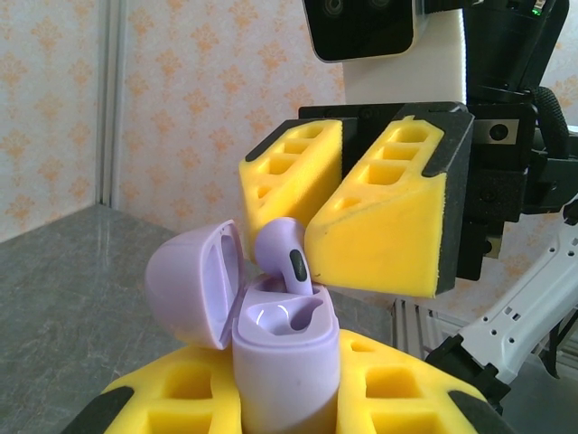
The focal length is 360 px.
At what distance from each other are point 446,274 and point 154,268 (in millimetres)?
78

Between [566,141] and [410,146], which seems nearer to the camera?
[410,146]

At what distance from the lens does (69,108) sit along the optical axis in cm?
70.1

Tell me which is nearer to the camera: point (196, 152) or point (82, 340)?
point (82, 340)

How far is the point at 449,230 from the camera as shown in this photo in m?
0.096

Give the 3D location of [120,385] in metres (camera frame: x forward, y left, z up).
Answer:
(0.063, 0.029, -0.030)

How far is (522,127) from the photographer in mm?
127

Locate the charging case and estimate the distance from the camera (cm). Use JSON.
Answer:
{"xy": [284, 362], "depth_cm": 5.7}

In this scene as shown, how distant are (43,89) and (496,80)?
2.375 feet

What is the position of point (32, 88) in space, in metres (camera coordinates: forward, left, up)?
(0.613, 0.440, 0.226)

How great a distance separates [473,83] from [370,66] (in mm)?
71

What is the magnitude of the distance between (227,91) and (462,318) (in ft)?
2.205

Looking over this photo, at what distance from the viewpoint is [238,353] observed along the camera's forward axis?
0.061 meters

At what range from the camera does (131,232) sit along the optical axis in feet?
2.454

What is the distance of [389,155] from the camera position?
106mm

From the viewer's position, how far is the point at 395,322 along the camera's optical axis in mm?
692

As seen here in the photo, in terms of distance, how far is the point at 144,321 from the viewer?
53.8cm

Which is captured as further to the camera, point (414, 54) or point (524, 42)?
point (524, 42)
